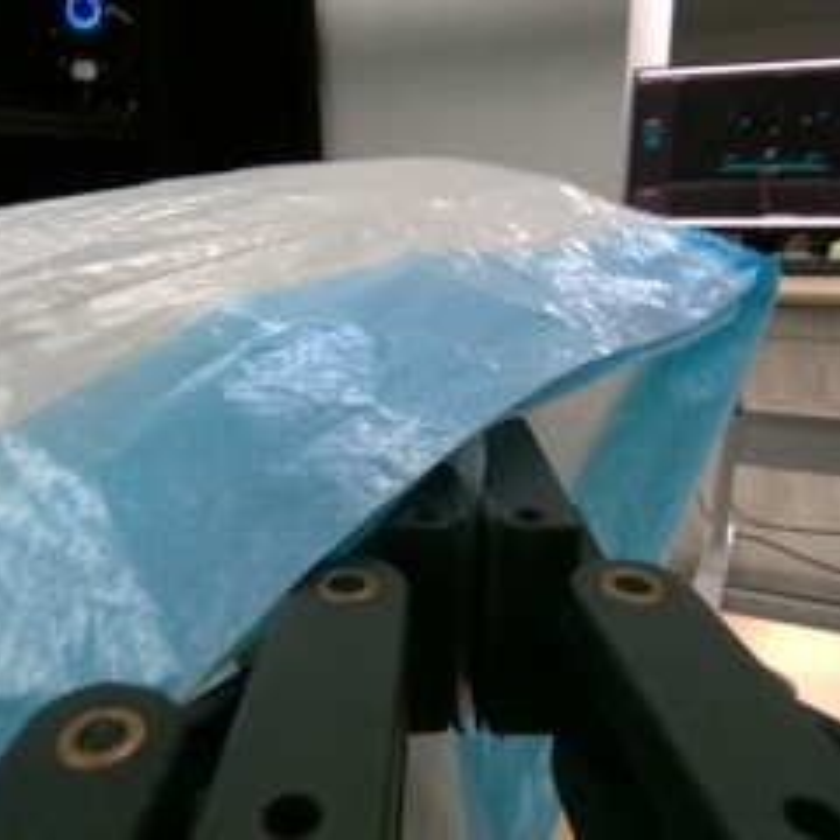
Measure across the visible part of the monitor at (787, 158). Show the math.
Real size ~ 32.9 cm
Opposite edges: (787, 64), (787, 225)
Size in the image = 225 - 64 = 161 px
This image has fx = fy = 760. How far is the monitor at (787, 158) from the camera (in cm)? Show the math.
Distance from the camera = focal length * real size / size in the image = 760 * 32.9 / 161 = 155.3 cm
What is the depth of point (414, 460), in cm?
8.6
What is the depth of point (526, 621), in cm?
7.9
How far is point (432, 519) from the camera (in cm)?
8.3
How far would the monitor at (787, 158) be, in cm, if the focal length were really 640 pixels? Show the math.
Distance from the camera = focal length * real size / size in the image = 640 * 32.9 / 161 = 130.8 cm
